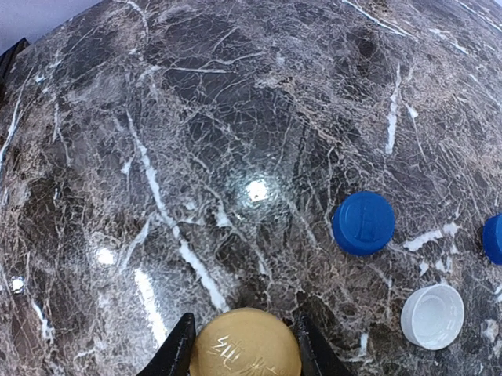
Question: Q: in the end effector's frame, how should the end effector translate to align with the small round blue plastic cap at <363, 222>? A rough figure will do.
Answer: Correction is 5 cm right and 2 cm up.

Question: Q: in the end effector's frame, how should the end effector translate to align with the white cap at <433, 311>? A rough figure will do.
Answer: Correction is 9 cm right and 1 cm down.

Question: How far is it, along the gripper's heading, from the fingertips to the small round blue plastic cap at <363, 222>? A rough figure will do.
Answer: 4 cm in the pointing direction.

